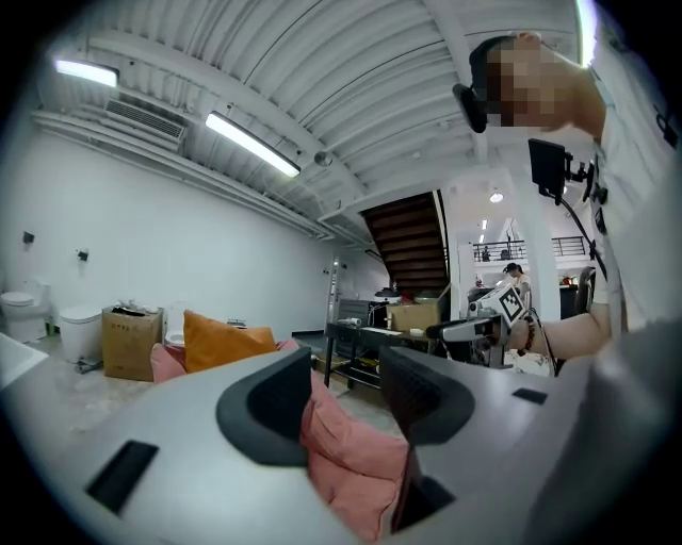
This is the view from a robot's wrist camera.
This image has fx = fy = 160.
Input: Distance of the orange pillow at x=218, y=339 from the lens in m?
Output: ~0.41m
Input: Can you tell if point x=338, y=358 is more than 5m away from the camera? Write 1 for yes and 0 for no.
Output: 0
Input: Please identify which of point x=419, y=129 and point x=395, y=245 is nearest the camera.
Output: point x=419, y=129
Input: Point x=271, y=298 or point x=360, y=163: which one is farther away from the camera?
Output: point x=271, y=298
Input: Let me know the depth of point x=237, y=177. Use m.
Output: ~2.24m
